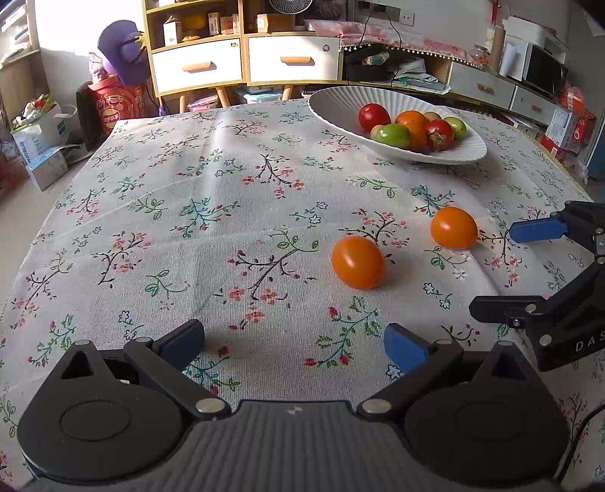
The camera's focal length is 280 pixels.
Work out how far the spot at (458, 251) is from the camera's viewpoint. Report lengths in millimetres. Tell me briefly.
The spot at (458, 251) is at a depth of 189mm.

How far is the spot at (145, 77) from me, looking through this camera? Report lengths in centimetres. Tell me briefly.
The spot at (145, 77) sits 90.1cm from the camera.

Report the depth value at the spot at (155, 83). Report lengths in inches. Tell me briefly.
In this image, the depth of the spot at (155, 83) is roughly 34.5in.

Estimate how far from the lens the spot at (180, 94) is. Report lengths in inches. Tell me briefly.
Measured from the camera, the spot at (180, 94) is 38.2in away.

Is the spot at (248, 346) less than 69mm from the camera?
No.

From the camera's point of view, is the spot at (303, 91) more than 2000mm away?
No.

